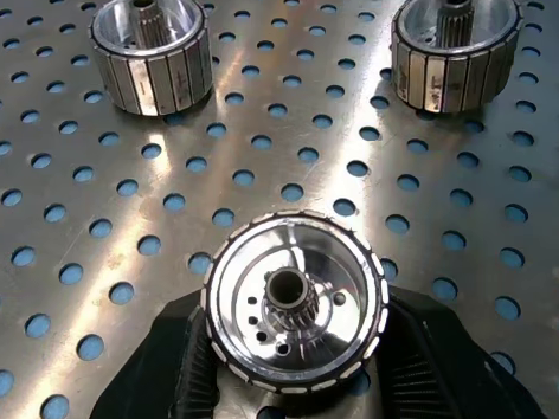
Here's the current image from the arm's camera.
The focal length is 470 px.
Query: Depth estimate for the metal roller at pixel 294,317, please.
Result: 9.2 cm
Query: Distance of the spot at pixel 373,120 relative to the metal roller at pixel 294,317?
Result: 8.2 cm
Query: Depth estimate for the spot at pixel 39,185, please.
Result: 13.3 cm
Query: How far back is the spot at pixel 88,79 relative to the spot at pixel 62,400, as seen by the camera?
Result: 6.5 cm
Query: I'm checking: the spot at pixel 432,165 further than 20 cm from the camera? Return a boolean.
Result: false
